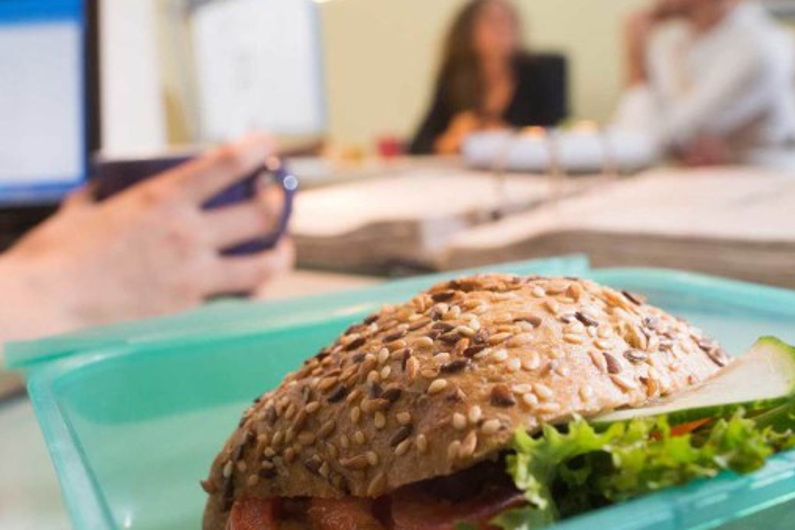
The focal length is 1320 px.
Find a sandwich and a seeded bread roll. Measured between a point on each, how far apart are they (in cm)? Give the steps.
Sandwich: pixel (480, 430), depth ≈ 24.1 cm
Seeded bread roll: pixel (452, 388), depth ≈ 25.1 cm
Difference in the image plane ≈ 0.8 cm
Depth difference = 25.1 - 24.1 = 1.0 cm
Total distance = sqrt(difference in the image plane^2 + depth difference^2) = sqrt(0.8^2 + 1.0^2) = 1.3 cm
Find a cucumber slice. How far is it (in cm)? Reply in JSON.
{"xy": [731, 388], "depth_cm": 24.9}
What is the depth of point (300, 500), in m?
0.276
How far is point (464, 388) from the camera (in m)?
0.251
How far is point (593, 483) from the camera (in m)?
0.234
